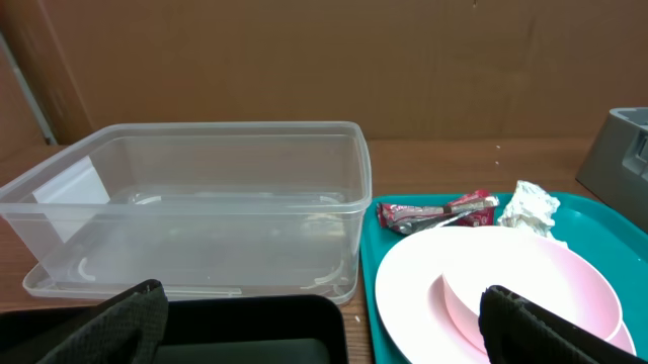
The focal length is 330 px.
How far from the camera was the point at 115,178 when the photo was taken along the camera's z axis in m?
0.41

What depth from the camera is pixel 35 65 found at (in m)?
0.58

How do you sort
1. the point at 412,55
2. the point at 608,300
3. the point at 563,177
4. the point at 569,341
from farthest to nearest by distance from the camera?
the point at 412,55 > the point at 563,177 > the point at 608,300 > the point at 569,341

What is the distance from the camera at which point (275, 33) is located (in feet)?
1.75

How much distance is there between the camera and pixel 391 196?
1.344 ft

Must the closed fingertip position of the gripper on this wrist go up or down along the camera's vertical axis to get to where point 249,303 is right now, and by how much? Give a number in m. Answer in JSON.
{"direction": "down", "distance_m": 0.057}

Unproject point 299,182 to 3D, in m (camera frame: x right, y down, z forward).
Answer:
(-0.034, -0.001, 0.431)

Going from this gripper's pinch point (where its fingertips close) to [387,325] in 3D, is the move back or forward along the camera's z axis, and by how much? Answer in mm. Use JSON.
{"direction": "forward", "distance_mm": 153}

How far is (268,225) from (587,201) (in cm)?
39.1

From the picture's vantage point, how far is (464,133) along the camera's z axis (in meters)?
0.61

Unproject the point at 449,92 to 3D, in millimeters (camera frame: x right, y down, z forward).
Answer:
(216, -158, 572)

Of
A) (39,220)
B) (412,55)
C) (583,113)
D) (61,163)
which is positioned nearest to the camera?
(39,220)

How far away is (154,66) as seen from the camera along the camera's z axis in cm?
56.7

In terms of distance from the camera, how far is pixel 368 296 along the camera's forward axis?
285 millimetres

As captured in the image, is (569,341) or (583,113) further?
(583,113)

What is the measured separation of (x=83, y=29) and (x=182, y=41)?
6.53 inches

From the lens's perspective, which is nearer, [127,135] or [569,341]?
[569,341]

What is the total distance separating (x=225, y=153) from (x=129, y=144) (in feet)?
0.40

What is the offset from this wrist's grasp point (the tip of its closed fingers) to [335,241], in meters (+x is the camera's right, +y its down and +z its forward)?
(0.010, 0.014, 0.173)

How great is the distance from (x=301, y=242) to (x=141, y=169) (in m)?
0.28

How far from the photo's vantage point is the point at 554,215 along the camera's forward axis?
0.40 meters

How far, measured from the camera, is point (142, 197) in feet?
1.44

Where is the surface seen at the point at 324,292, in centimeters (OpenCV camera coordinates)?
(-0.1, 9.8, 29.3)

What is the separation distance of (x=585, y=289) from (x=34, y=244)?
17.71 inches

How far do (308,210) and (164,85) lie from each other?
477mm

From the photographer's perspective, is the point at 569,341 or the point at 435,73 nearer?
the point at 569,341

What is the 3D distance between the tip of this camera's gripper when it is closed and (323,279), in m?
0.20
